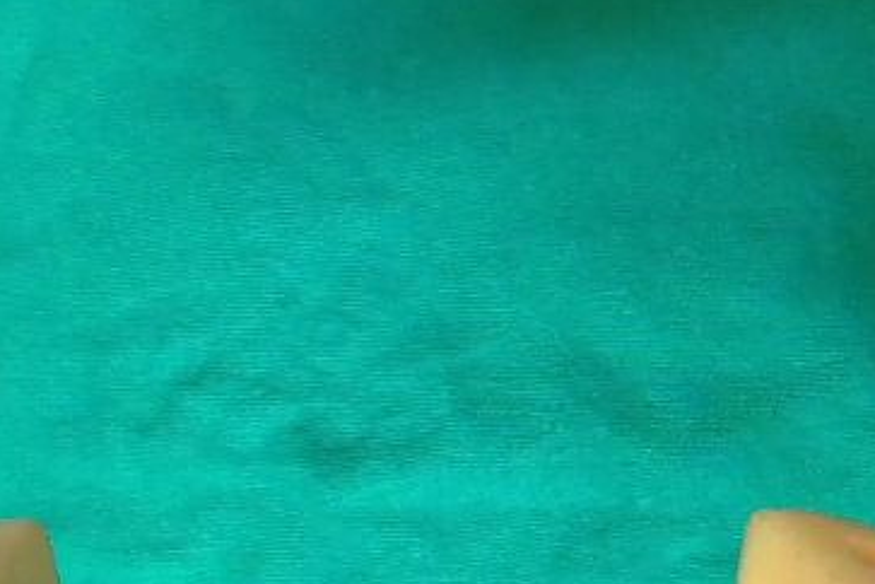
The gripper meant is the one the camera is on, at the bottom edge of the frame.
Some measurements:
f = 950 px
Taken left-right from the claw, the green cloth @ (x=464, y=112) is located 11 mm to the right.
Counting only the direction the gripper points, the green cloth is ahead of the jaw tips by 62 mm.
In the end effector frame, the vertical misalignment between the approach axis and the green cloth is 25 mm up.
